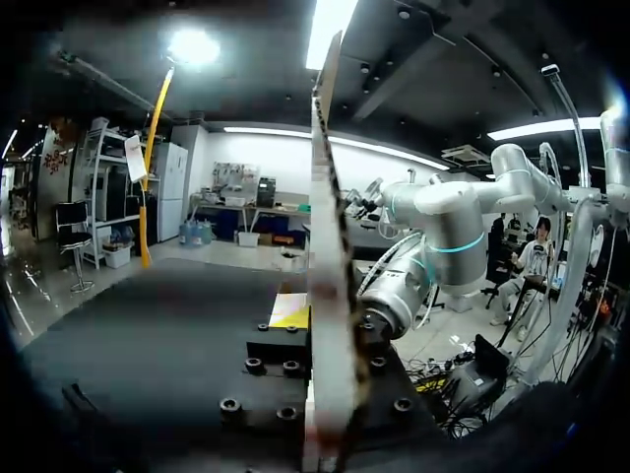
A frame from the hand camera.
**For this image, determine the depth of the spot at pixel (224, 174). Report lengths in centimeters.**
456.9 cm

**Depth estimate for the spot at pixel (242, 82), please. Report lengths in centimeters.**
305.2 cm

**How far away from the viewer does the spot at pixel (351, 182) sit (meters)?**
5.003 m

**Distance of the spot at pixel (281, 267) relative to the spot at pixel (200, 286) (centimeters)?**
185.1 cm

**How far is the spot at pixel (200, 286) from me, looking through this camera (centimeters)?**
48.5 cm

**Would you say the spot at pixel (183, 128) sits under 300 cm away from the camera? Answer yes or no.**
no

